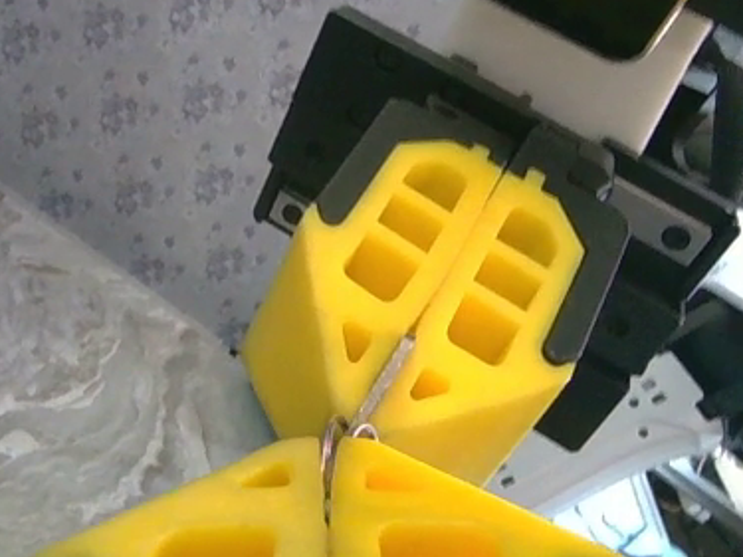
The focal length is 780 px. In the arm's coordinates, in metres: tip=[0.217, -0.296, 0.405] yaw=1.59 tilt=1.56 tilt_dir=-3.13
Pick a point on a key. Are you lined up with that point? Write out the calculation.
Key: at (387, 373)
Spot straight below the gripper: below the image
Error right in the image ≈ 0.008 m
Error up in the image ≈ 0.024 m
Image right, in the arm's axes = (cos(yaw), sin(yaw)) = (cos(1.59), sin(1.59)) = (-0.019, 1.000)
Image up, in the arm's axes = (-sin(yaw), cos(yaw)) = (-1.000, -0.019)
Move = error right × image right + error up × image up = 0.008 × (-0.019, 1.000) + 0.024 × (-1.000, -0.019) = (-0.024, 0.008) m
Goal = tip + move = (0.217, -0.296) + (-0.024, 0.008) = (0.193, -0.288) m
Distance to move = √((-0.024)² + 0.008²) = 0.025 m
Lined up (within 0.02 m)? 0.025 ≥ 0.02, so no
